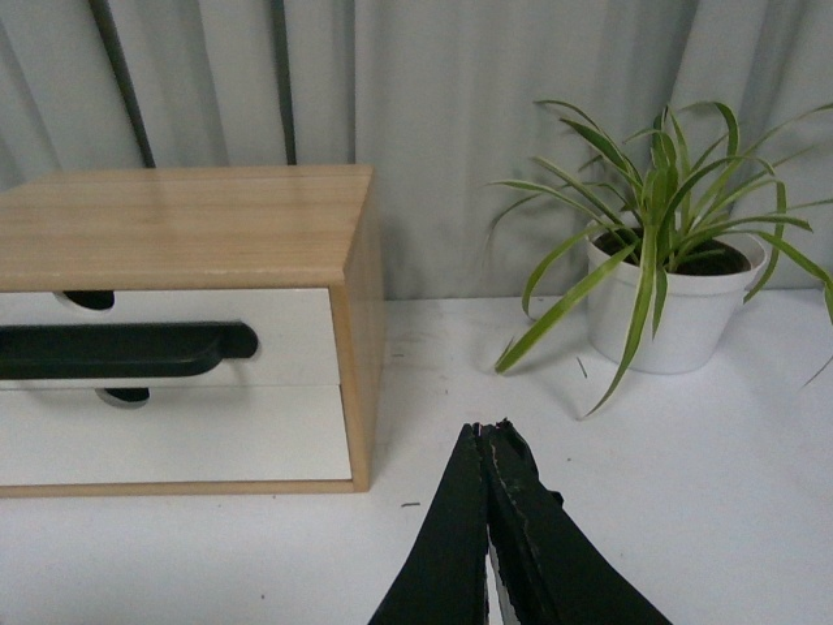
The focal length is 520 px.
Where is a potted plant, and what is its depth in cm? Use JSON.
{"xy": [664, 240], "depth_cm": 51.0}
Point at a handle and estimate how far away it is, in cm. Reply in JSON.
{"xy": [134, 350], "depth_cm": 32.7}
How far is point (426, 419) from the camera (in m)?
0.51
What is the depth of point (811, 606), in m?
0.35
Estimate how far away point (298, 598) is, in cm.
35.5
